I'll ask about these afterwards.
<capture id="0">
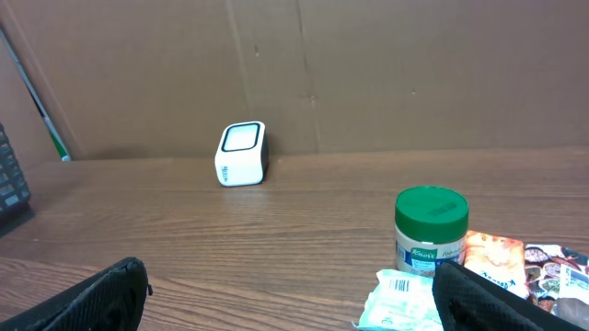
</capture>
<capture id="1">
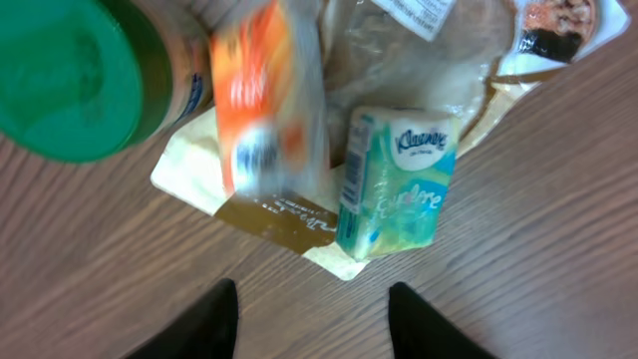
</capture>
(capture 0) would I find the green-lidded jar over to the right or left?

Right

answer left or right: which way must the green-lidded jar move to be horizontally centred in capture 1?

Right

